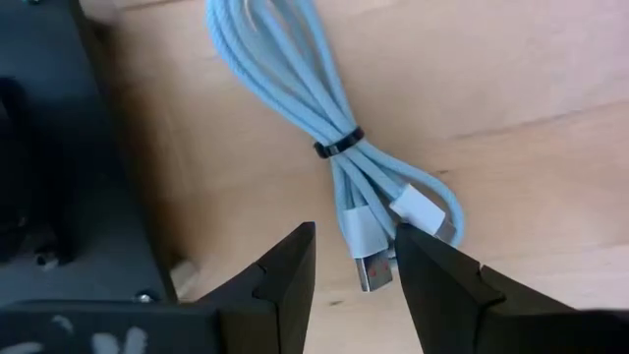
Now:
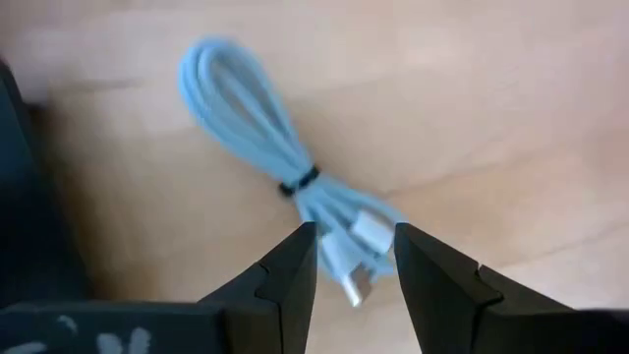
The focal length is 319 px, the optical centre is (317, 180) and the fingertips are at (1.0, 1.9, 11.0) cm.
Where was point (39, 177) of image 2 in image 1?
[103, 101]
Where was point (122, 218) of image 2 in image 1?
[179, 147]
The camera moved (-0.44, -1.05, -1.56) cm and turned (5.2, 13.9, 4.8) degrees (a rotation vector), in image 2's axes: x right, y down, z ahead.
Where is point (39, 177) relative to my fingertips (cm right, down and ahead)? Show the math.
Same point in image 1: (103, 101)
Lens distortion: small
Without the rotation = (103, 101) rotated by (-5.2, -13.9, -4.8) degrees = (-35, 142)
Disparity in x = -35 − 39 = -74 px
Pixels from centre = -35 − 317 = -352 px
Depth = (focal length × move right − pixels from centre × move ahead) ÷ disparity = (319 × (-0.44) − (-352) × (-1.56)) ÷ (-74) = (-140.36 − 549.12) ÷ (-74) = -689.48 ÷ (-74) = 9.3 cm
Right of the camera = (x − centre x) × depth ÷ focal length = (39 − 317) × 9.3 ÷ 319 = -8.1 cm
Down from the camera = (y − centre y) × depth ÷ focal length = (177 − 180) × 9.3 ÷ 319 = -0.1 cm
Offset = (right, down, depth) − fingertips = (-8.1, -0.1, 9.3) − (1.0, 1.9, 11.0) = (-9.1, -2.0, -1.7) cm
Between the fingers? no
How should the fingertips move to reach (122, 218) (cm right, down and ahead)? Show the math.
Same point in image 1: (179, 147)
Lens distortion: small
Without the rotation = (179, 147) rotated by (-5.2, -13.9, -4.8) degrees = (73, 190)
Disparity in x = 73 − 122 = -49 px
Pixels from centre = 73 − 317 = -244 px
Depth = (focal length × move right − pixels from centre × move ahead) ÷ disparity = (319 × (-0.44) − (-244) × (-1.56)) ÷ (-49) = (-140.36 − 380.64) ÷ (-49) = -521 ÷ (-49) = 10.6 cm
Right of the camera = (x − centre x) × depth ÷ focal length = (122 − 317) × 10.6 ÷ 319 = -6.5 cm
Down from the camera = (y − centre y) × depth ÷ focal length = (218 − 180) × 10.6 ÷ 319 = 1.3 cm
Offset = (right, down, depth) − fingertips = (-6.5, 1.3, 10.6) − (1.0, 1.9, 11.0) = (-7.5, -0.6, -0.4) cm
Between the fingers? no
